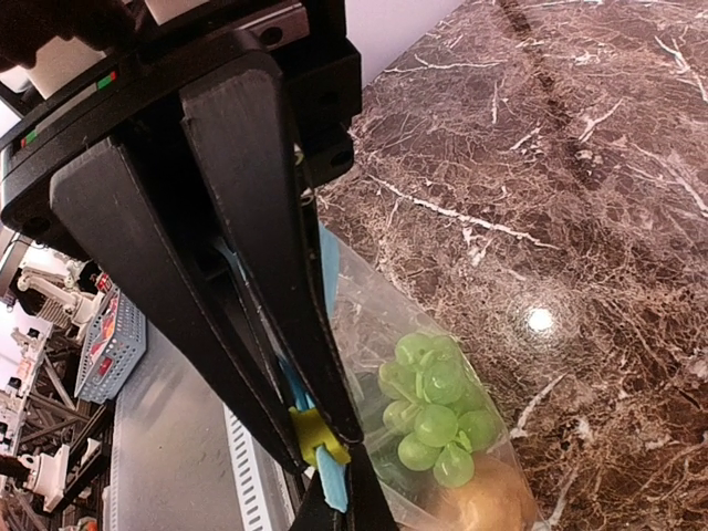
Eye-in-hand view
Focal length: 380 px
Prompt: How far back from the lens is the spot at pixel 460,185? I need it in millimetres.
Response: 358mm

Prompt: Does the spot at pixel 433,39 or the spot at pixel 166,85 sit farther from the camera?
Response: The spot at pixel 433,39

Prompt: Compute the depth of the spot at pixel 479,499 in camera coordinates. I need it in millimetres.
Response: 131mm

